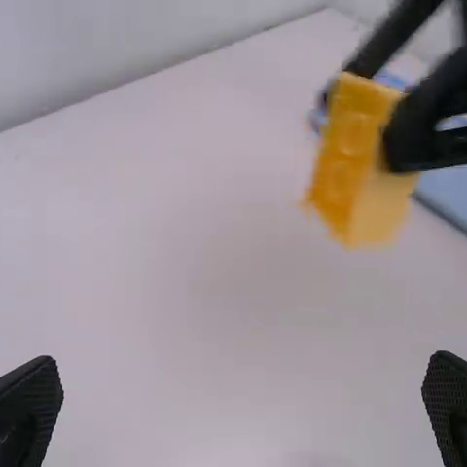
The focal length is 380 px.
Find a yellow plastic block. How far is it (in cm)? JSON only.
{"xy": [355, 195], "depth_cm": 11.0}
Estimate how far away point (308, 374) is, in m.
0.287
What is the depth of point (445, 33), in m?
0.713
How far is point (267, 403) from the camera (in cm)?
26.4
